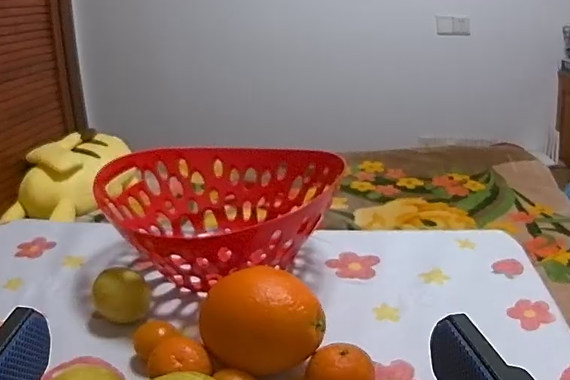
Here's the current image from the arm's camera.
### Out of the red perforated basket and the large orange at (x=258, y=320), which is closer in?
Closer: the large orange

### How broad is the large orange at (x=258, y=320)?
About 0.080 meters across.

